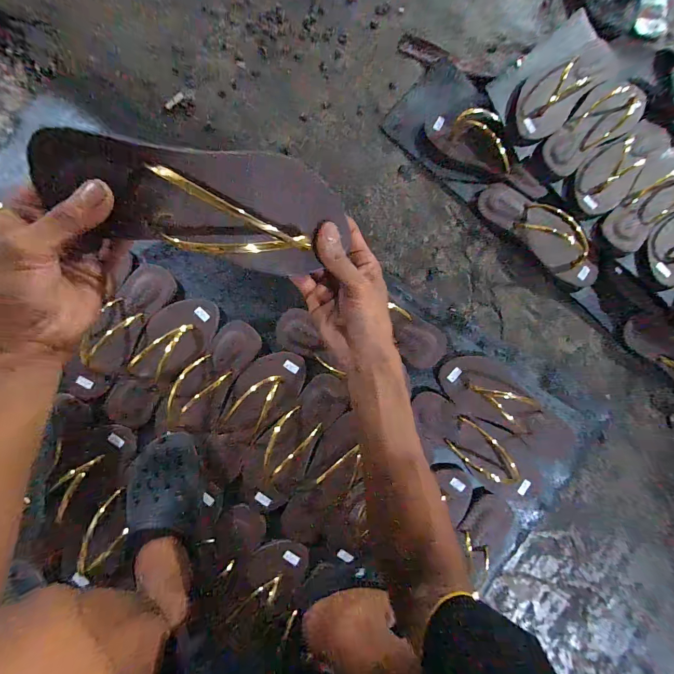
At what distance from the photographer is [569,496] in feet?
1.76

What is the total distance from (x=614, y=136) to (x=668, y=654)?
33.05 inches

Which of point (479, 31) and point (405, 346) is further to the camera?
point (479, 31)

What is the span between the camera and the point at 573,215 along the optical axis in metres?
0.55

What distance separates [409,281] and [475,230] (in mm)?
144

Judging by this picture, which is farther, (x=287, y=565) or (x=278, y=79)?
(x=278, y=79)

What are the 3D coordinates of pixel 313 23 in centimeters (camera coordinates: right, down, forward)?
(-4.1, -55.6, 58.4)

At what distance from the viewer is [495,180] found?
1.861 ft

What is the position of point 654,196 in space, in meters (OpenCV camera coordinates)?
(0.546, -0.243, 0.568)

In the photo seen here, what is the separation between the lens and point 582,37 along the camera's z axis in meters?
0.56

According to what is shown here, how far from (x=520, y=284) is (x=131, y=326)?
64.4cm

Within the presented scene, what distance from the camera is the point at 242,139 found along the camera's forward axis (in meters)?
0.56

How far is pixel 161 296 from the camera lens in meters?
0.53

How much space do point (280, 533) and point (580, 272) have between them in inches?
25.77

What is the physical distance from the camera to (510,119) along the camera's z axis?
0.54m

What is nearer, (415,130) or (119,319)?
(119,319)

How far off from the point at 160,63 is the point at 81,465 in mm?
667

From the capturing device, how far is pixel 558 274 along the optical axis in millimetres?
557

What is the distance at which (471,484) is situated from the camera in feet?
1.74

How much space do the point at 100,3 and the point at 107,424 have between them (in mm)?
708

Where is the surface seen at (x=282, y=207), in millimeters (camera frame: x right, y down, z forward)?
(-94, -223, 568)
